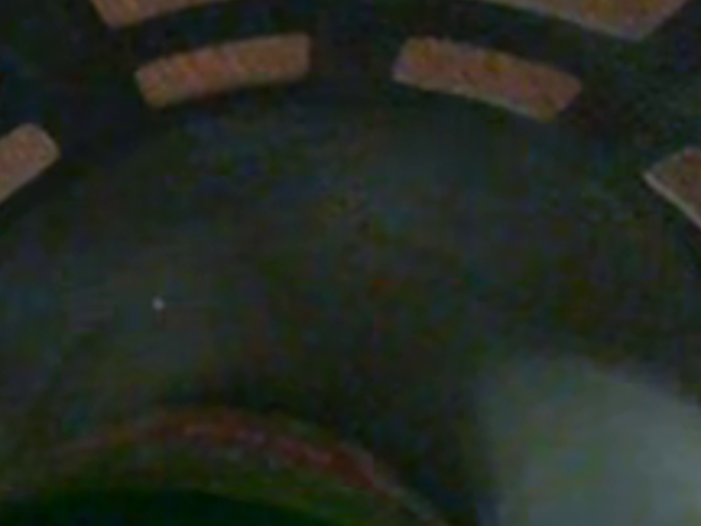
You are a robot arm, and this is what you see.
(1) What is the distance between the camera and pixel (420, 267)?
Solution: 11.5 cm.
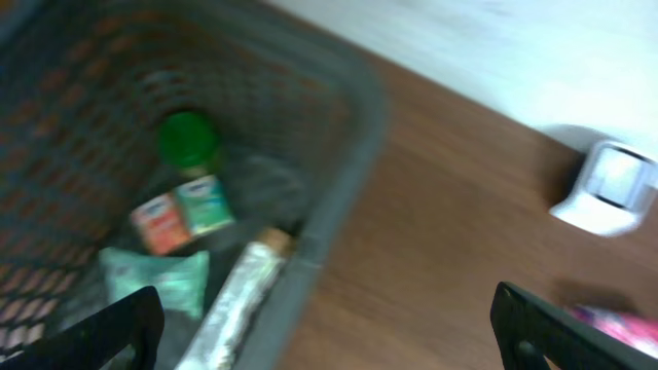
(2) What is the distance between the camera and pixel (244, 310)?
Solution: 39.9 cm.
